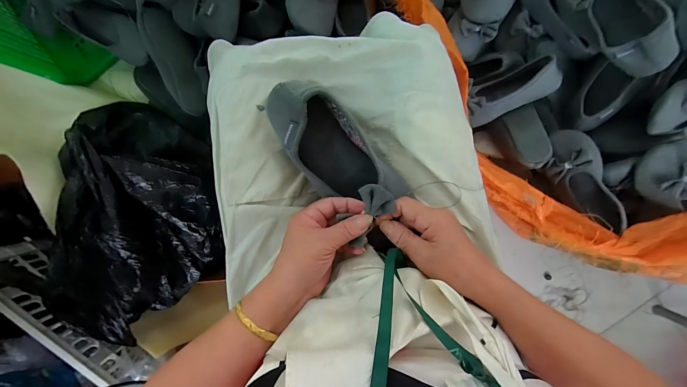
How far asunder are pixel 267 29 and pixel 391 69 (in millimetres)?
403

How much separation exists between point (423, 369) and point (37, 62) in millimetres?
1003

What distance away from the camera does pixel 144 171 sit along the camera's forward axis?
0.538 meters

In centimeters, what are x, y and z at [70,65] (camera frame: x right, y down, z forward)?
(-69.1, -32.3, 73.0)

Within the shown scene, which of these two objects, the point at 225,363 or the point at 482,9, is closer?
the point at 225,363

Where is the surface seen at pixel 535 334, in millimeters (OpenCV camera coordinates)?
(182, 134, 274)

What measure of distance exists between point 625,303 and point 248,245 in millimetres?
1074

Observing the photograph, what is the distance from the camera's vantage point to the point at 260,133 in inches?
13.96

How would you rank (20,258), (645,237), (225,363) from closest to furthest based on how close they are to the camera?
(225,363) < (645,237) < (20,258)

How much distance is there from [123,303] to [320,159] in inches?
20.52

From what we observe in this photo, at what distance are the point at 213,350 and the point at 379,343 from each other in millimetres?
163

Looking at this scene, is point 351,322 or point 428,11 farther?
point 428,11

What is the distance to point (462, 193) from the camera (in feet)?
1.176

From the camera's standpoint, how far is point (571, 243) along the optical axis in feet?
1.587

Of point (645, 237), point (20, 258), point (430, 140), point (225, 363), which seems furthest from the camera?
point (20, 258)

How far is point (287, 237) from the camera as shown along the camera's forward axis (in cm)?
31.4

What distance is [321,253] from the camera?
0.947 ft

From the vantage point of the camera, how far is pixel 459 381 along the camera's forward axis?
0.182m

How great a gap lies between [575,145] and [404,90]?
0.423 meters

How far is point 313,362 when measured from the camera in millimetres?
183

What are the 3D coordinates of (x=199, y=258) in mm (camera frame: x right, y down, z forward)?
(-318, 143, 638)

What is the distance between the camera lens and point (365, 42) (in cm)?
35.5

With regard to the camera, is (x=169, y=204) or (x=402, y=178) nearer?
(x=402, y=178)
